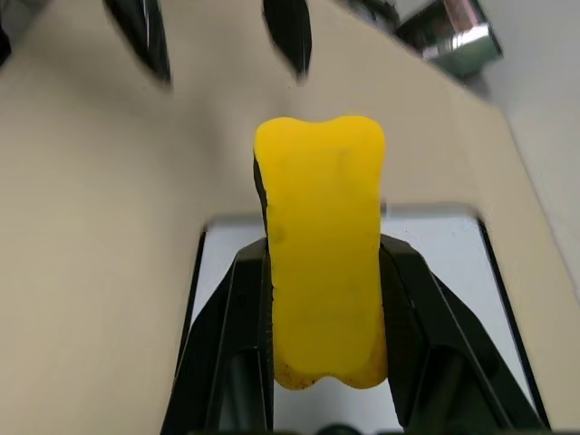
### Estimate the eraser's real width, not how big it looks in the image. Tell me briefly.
From the image, the width of the eraser is estimated at 2.5 cm.

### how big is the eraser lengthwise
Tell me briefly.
At full length, the eraser measures close to 5.9 cm.

